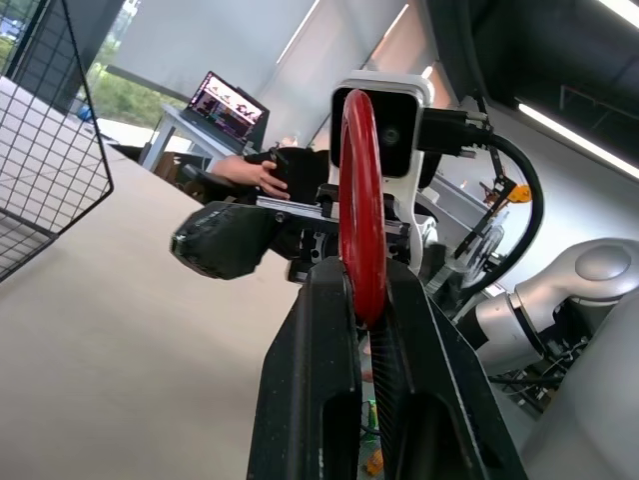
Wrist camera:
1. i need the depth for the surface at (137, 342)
About 30.1 cm from the camera.
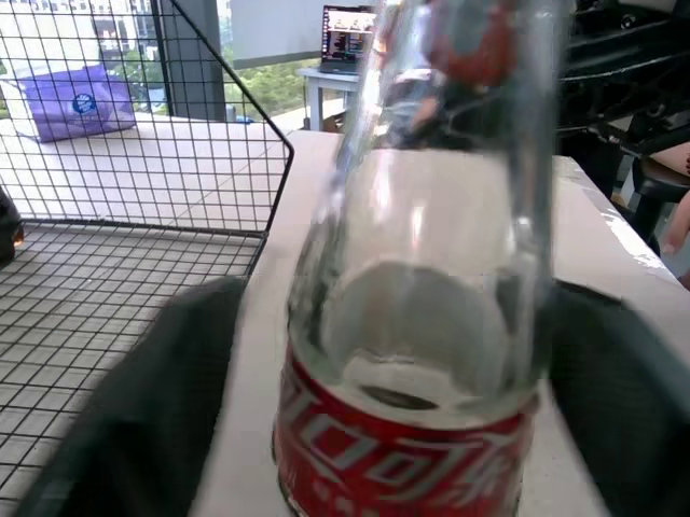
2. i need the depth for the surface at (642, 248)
About 33.7 cm from the camera.
